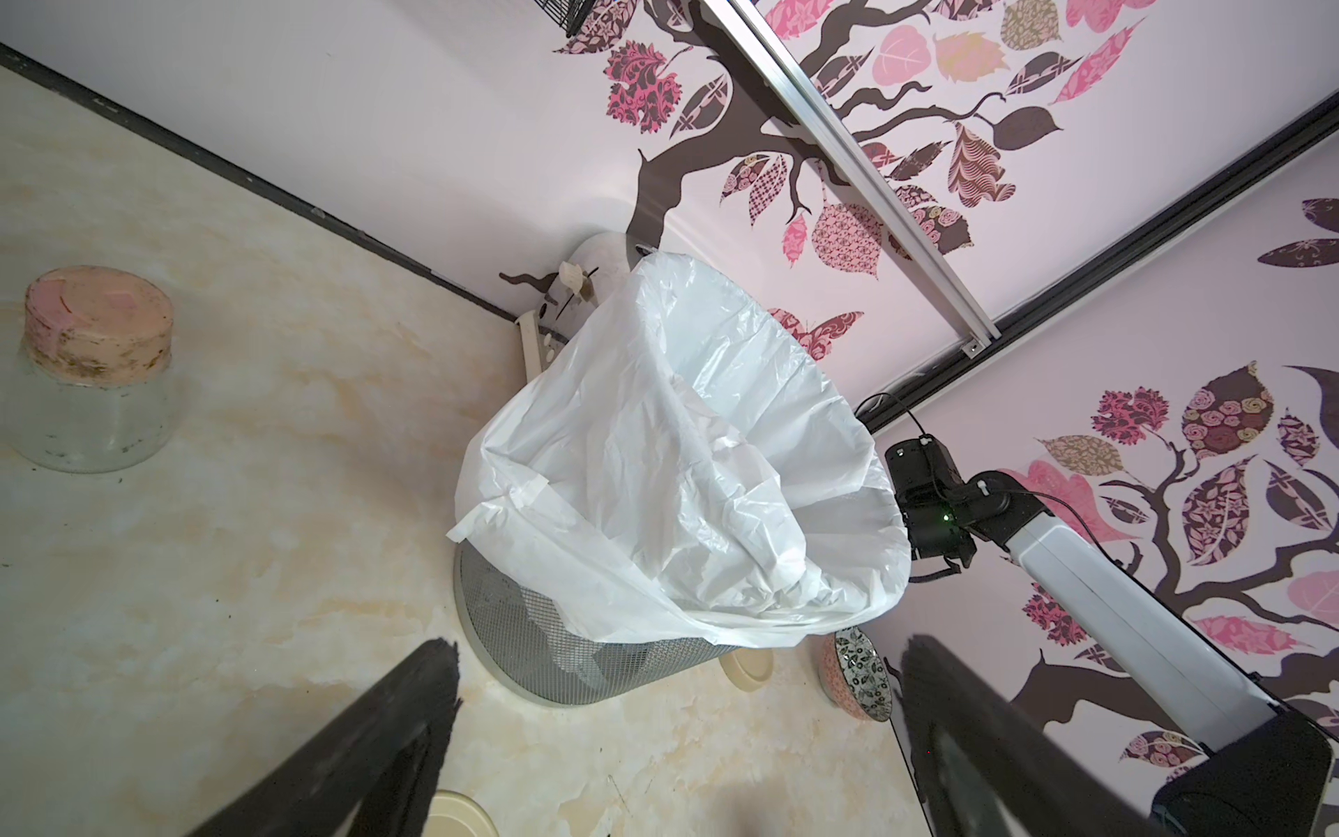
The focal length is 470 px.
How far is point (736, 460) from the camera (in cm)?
22.1
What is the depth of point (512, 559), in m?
0.239
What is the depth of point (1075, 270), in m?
0.789
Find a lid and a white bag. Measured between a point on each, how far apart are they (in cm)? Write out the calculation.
Lid: pixel (453, 809), depth ≈ 30.4 cm
White bag: pixel (676, 489), depth ≈ 21.3 cm
Offset across the image ≈ 25.7 cm
Depth offset = 30.4 − 21.3 = 9.1 cm
Distance = √(offset across the image² + depth offset²) = √(25.7² + 9.1²) = 27.3 cm
